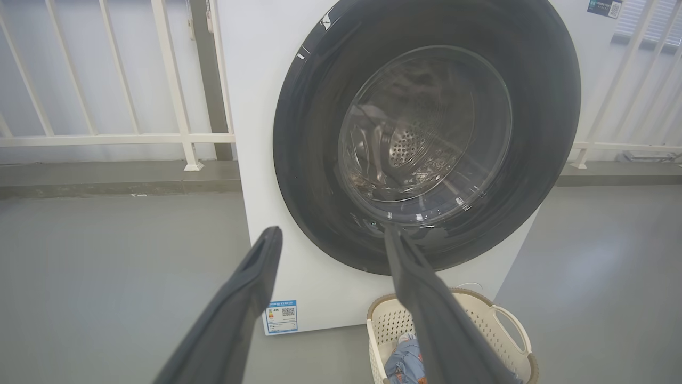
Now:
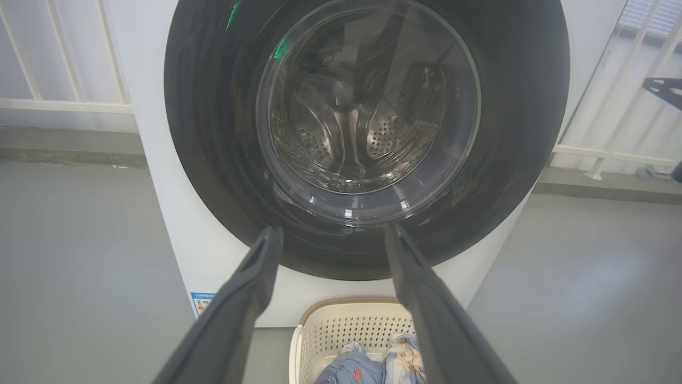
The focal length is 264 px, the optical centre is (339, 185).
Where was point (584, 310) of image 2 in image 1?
[591, 284]
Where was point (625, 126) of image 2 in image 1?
[602, 118]
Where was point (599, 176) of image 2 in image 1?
[584, 165]
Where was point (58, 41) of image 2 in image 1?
[73, 77]
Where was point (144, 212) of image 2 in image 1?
[176, 237]
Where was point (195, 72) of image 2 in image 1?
[299, 114]
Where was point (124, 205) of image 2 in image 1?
[154, 232]
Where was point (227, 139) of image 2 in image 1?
[315, 165]
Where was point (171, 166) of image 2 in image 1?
[262, 191]
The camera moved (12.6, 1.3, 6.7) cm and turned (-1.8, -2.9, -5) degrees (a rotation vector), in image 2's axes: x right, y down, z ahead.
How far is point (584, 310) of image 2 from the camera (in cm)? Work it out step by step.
Same point in image 1: (591, 284)
Lens distortion: too large to triangulate
Depth ≈ 68.5 cm
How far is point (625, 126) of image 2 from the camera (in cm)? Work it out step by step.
Same point in image 1: (602, 118)
Lens distortion: too large to triangulate
Depth ≈ 114.1 cm
